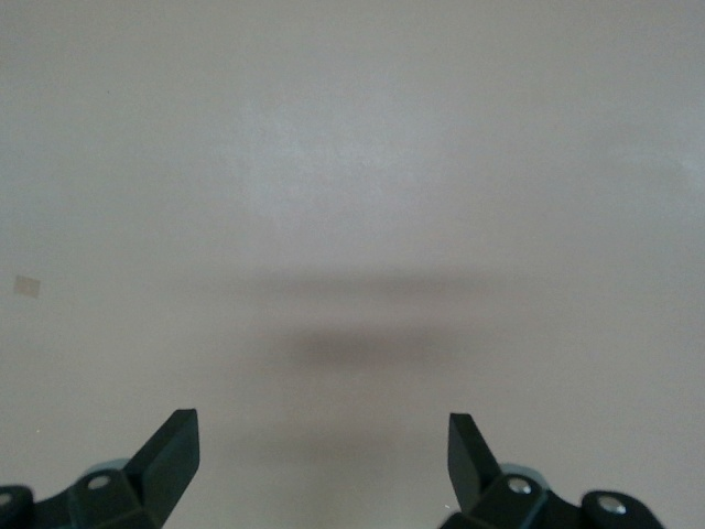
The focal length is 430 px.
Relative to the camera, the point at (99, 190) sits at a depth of 519 mm.
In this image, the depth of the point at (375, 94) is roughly 511 mm.
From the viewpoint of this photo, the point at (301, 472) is 568 mm away.
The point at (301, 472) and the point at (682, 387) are 520 mm apart.
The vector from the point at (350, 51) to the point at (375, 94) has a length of 57 mm.
